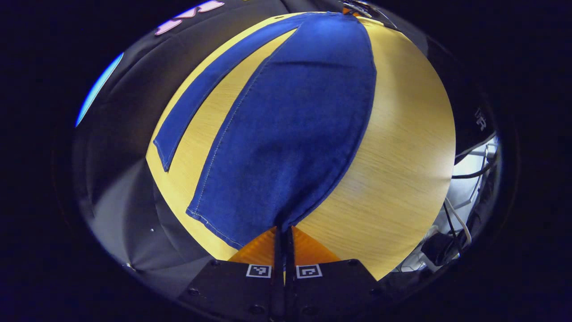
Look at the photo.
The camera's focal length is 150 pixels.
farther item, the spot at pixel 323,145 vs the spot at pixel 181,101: spot at pixel 181,101
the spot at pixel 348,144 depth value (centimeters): 13
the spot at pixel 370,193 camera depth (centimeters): 11
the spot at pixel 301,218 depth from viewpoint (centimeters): 13
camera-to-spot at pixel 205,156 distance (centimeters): 20
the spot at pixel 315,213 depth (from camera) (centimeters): 13
